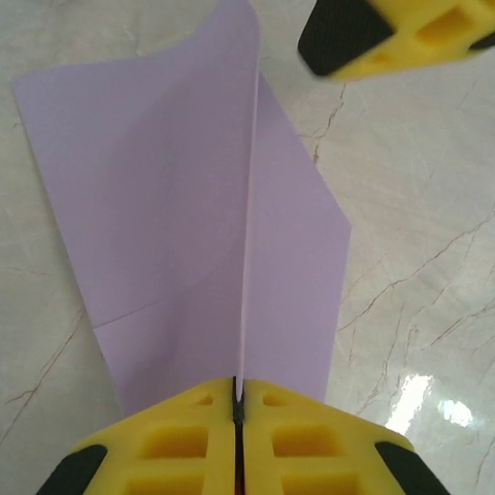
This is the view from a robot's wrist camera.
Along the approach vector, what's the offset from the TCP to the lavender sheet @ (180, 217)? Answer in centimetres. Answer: 6.4
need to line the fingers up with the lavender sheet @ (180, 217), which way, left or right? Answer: left
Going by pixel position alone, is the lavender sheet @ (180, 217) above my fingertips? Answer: yes
